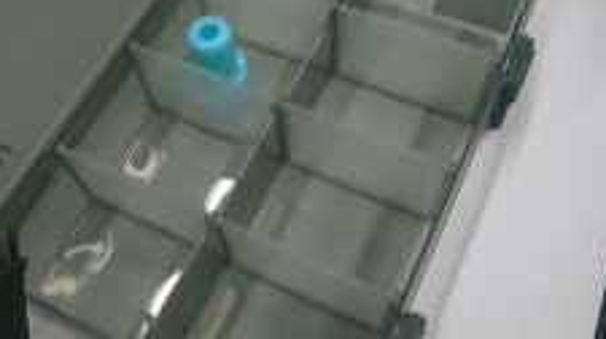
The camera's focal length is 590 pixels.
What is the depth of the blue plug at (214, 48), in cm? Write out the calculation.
Physical span ≈ 2.0 cm
Opposite edges: (187, 48), (238, 48)
Apparent span = 238 - 187 = 51 px
Depth = focal length · physical span / apparent span = 590 · 2.0 / 51 = 23.1 cm
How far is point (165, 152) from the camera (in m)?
0.25
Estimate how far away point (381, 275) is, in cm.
22.0
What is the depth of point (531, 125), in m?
0.24
